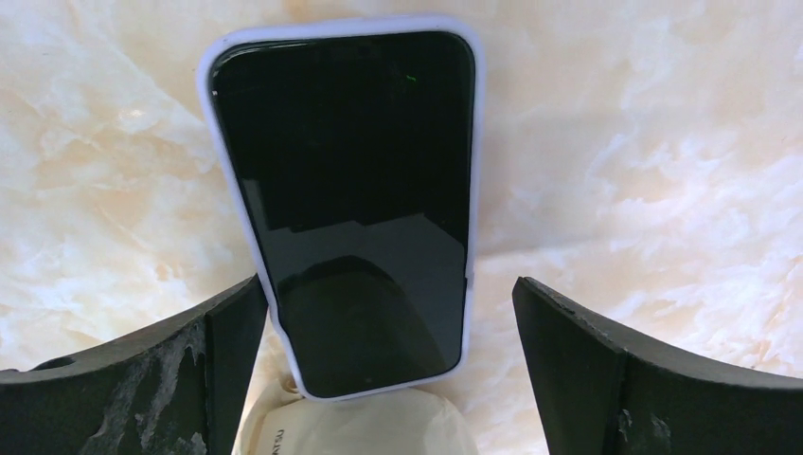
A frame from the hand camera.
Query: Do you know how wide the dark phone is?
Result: ~7.1 centimeters.
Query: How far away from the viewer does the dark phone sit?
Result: ~11.3 centimeters.
